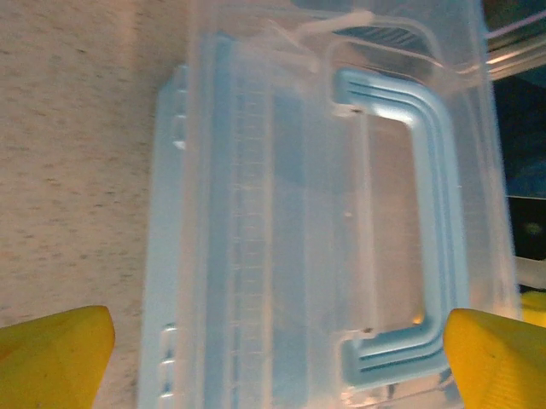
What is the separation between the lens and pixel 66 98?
8.22 inches

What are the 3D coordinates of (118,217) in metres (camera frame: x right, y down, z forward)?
(-0.105, 0.009, 0.223)

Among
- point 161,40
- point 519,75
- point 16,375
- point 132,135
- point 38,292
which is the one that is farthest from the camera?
point 519,75

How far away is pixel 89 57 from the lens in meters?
0.222

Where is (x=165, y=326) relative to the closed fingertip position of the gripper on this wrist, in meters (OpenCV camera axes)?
(-0.078, 0.054, 0.144)

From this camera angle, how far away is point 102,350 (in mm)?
90

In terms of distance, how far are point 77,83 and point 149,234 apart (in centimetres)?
11.1

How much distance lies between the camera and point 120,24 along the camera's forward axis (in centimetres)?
24.1

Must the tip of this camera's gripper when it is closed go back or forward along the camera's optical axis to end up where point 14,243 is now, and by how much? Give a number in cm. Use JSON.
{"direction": "forward", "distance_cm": 8.7}

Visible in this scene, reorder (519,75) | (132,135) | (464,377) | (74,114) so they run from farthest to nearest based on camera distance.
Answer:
1. (519,75)
2. (132,135)
3. (74,114)
4. (464,377)

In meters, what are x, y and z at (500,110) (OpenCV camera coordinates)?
(0.427, -0.176, 0.617)

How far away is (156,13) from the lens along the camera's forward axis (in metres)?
0.264

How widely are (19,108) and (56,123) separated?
0.019 m

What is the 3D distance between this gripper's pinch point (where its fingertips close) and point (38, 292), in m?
0.163

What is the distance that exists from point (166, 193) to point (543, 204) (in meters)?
0.266

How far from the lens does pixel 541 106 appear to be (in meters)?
0.576

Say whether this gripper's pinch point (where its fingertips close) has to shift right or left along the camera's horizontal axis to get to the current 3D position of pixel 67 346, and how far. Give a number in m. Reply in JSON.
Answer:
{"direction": "left", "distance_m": 0.048}

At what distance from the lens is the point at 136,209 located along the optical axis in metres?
0.233

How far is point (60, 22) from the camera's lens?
0.211 metres

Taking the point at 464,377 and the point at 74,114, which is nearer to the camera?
the point at 464,377

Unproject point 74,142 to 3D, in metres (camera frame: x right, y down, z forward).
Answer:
(-0.126, -0.039, 0.209)

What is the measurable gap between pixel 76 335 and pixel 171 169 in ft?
0.621

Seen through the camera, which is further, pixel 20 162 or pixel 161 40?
pixel 161 40

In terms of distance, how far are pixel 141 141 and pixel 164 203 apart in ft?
0.156

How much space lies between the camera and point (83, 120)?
0.703ft

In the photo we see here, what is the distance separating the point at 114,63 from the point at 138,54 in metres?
0.023

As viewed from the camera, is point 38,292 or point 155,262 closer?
point 38,292
